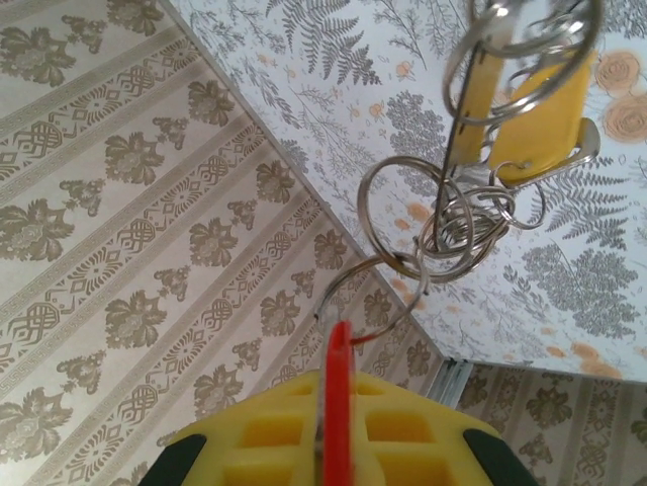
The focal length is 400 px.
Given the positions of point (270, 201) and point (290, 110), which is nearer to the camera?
point (290, 110)

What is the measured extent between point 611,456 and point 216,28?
2.457ft

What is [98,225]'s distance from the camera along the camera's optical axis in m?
0.448

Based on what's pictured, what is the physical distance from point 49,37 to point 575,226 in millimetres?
603

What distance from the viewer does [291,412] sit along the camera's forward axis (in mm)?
70

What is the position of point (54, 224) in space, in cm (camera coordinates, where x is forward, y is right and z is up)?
(42.3, -29.6, 2.1)

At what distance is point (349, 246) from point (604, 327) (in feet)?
1.210

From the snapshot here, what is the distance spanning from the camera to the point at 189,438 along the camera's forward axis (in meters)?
0.062

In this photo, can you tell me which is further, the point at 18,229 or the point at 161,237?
the point at 161,237

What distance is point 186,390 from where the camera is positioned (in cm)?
48.8

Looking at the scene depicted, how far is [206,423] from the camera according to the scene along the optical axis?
2.62 inches

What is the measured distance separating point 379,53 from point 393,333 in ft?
1.593

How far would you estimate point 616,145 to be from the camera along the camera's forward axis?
31.8cm

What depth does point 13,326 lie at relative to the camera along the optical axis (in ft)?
1.291

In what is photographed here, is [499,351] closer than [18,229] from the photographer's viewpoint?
No

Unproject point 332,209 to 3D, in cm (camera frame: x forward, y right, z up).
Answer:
(59.7, 0.8, 5.2)

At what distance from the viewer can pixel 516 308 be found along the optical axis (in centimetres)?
52.4
